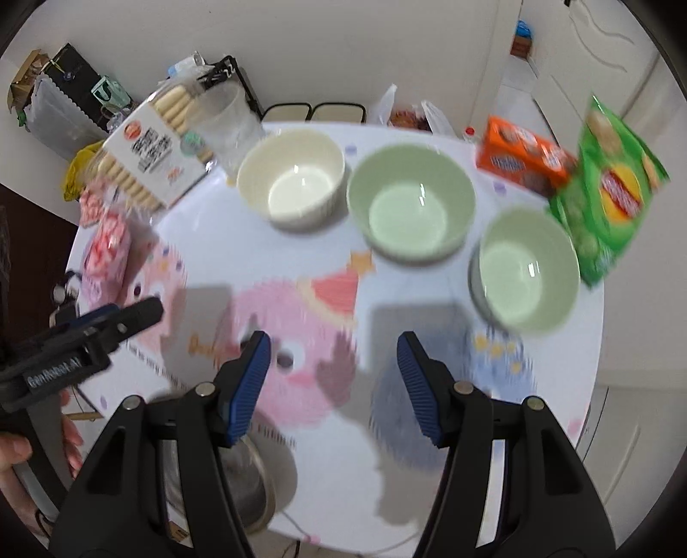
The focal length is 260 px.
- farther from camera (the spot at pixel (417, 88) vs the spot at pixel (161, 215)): The spot at pixel (417, 88).
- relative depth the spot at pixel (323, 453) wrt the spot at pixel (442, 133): -0.46 meters.
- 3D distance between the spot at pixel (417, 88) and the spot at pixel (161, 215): 0.88 meters.
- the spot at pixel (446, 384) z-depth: 0.08 meters.
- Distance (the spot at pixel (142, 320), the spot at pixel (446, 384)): 0.16 meters.
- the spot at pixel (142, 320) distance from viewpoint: 0.12 meters.
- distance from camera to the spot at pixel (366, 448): 0.22 meters.
